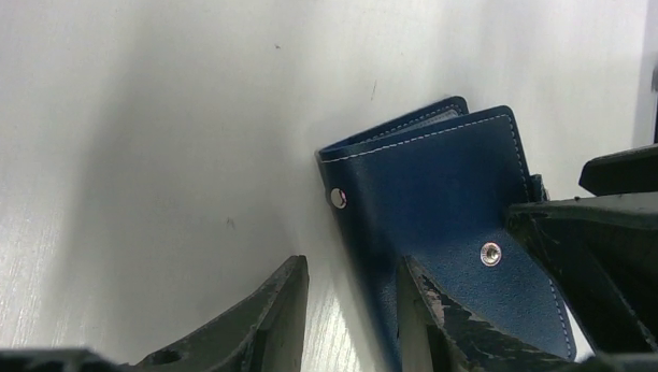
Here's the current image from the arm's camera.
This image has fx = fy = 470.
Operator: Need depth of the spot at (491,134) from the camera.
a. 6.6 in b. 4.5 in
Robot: a. 6.6 in
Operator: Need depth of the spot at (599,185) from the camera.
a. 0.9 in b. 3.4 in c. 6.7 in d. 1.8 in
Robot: c. 6.7 in
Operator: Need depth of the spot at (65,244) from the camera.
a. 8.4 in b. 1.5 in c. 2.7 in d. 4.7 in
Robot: d. 4.7 in
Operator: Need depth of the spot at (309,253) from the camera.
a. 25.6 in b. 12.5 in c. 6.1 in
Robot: c. 6.1 in
